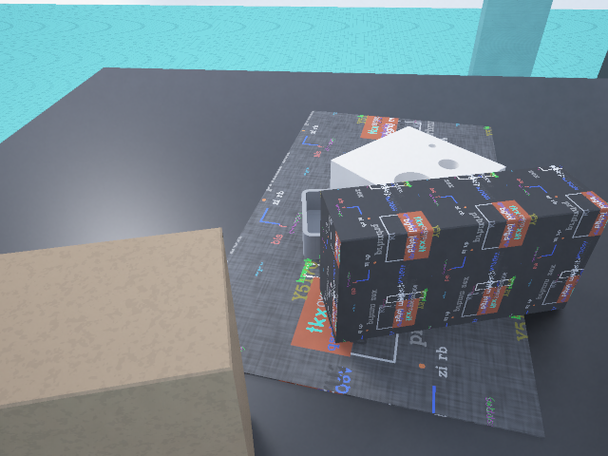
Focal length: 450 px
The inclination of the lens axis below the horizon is 38 deg.
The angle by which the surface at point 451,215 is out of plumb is 90 deg.
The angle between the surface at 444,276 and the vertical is 0 deg.
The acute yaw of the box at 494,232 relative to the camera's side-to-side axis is 10 deg.
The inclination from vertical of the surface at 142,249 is 90 deg.
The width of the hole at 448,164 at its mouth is 0.9 in.
